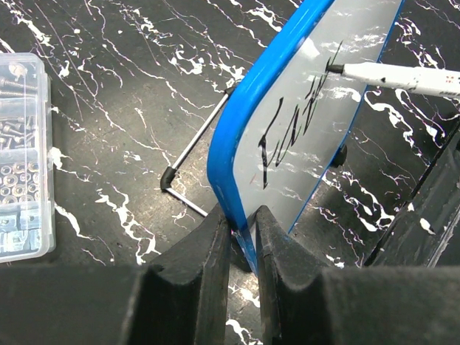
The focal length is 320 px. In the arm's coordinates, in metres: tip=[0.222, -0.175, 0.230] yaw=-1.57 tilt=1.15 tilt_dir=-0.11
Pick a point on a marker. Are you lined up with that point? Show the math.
Marker: pixel (443, 83)
Going straight down, the gripper lands at: (242, 209)
Gap right in the image: about 0.070 m
Gap up in the image: about 0.045 m
Image right, in the arm's axes = (cos(yaw), sin(yaw)) = (cos(-1.57), sin(-1.57)) = (0.001, -1.000)
Image up, in the arm's axes = (-sin(yaw), cos(yaw)) = (1.000, 0.001)
Move = gap right * image right + gap up * image up = 0.070 * (0.001, -1.000) + 0.045 * (1.000, 0.001) = (0.045, -0.070) m
Goal = tip + move = (0.222, -0.175) + (0.045, -0.070) = (0.267, -0.245) m
Distance to move = sqrt(0.045^2 + (-0.070)^2) = 0.083 m
Lined up (within 0.02 m)? 0.083 >= 0.02, so no
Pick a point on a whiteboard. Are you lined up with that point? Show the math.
Whiteboard: pixel (291, 108)
Going straight down, the gripper lands at: (242, 209)
Gap right in the image: about 0.006 m
Gap up in the image: about 0.027 m
Image right, in the arm's axes = (cos(yaw), sin(yaw)) = (cos(-1.57), sin(-1.57)) = (0.001, -1.000)
Image up, in the arm's axes = (-sin(yaw), cos(yaw)) = (1.000, 0.001)
Move = gap right * image right + gap up * image up = 0.006 * (0.001, -1.000) + 0.027 * (1.000, 0.001) = (0.027, -0.006) m
Goal = tip + move = (0.222, -0.175) + (0.027, -0.006) = (0.249, -0.181) m
Distance to move = sqrt(0.027^2 + (-0.006)^2) = 0.028 m
Lined up (within 0.02 m)? 0.028 >= 0.02, so no
